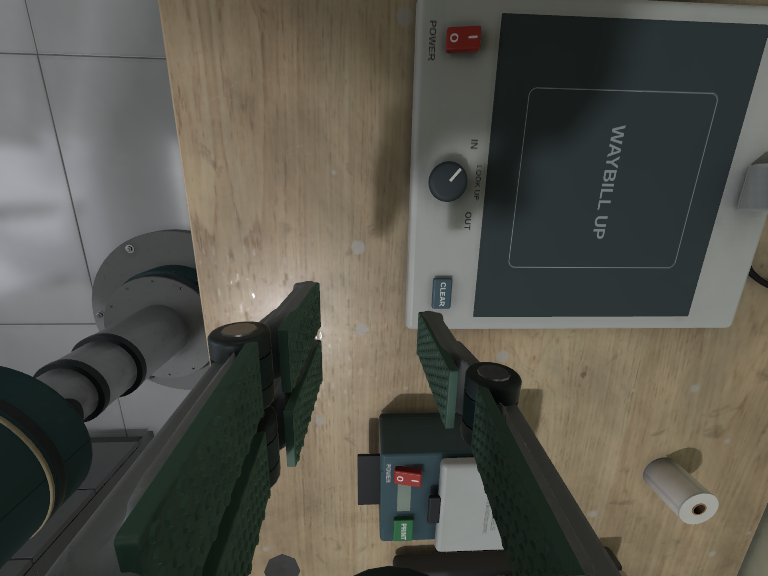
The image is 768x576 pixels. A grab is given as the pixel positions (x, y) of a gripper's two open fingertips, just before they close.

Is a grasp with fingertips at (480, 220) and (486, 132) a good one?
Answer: No

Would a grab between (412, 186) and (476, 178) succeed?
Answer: Yes

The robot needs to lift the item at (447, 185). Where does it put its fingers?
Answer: [[443, 149], [444, 214]]

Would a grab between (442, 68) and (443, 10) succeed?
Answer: No

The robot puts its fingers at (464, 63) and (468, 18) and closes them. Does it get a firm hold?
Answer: Yes

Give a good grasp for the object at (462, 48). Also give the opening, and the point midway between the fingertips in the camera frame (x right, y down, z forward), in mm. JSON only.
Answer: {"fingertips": [[459, 69], [463, 11]], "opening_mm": 38, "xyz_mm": [60, -191, 263]}

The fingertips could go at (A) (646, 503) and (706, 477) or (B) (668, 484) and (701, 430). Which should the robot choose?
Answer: A

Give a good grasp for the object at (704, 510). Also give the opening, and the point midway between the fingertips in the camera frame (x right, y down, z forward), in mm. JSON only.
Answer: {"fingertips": [[652, 502], [698, 469]], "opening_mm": 66, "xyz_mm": [347, 236, 404]}

